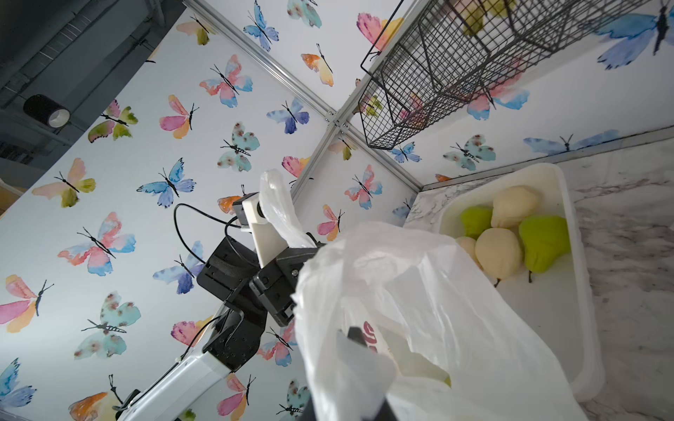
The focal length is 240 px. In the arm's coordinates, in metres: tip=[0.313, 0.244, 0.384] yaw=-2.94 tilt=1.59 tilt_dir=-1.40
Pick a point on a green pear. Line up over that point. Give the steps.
Green pear: at (544, 231)
Spot straight below the gripper: (340, 343)
Error right in the image: about 0.117 m
Error up in the image: about 0.260 m
Image right, in the arm's axes = (cos(yaw), sin(yaw)) = (cos(-2.94), sin(-2.94)) = (-0.980, -0.200)
Image up, in the arm's axes = (-sin(yaw), cos(yaw)) = (0.200, -0.980)
Move = error right * image right + error up * image up = 0.117 * (-0.980, -0.200) + 0.260 * (0.200, -0.980) = (-0.063, -0.278) m
Target = tip + move = (0.313, 0.244) + (-0.063, -0.278) = (0.250, -0.034) m
Length of the move = sqrt((-0.063)^2 + (-0.278)^2) = 0.285 m
Lined up before moving (within 0.02 m)? 0.285 >= 0.02, so no
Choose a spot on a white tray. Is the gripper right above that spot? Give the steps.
White tray: at (551, 303)
Spot straight below the gripper: (340, 343)
Error right in the image: about 0.049 m
Error up in the image: about 0.211 m
Image right, in the arm's axes = (cos(yaw), sin(yaw)) = (cos(-2.94), sin(-2.94)) = (-0.980, -0.200)
Image up, in the arm's axes = (-sin(yaw), cos(yaw)) = (0.200, -0.980)
Move = error right * image right + error up * image up = 0.049 * (-0.980, -0.200) + 0.211 * (0.200, -0.980) = (-0.006, -0.217) m
Target = tip + move = (0.313, 0.244) + (-0.006, -0.217) = (0.307, 0.027) m
Length of the move = sqrt((-0.006)^2 + (-0.217)^2) = 0.217 m
Lined up (within 0.02 m)? 0.217 >= 0.02, so no
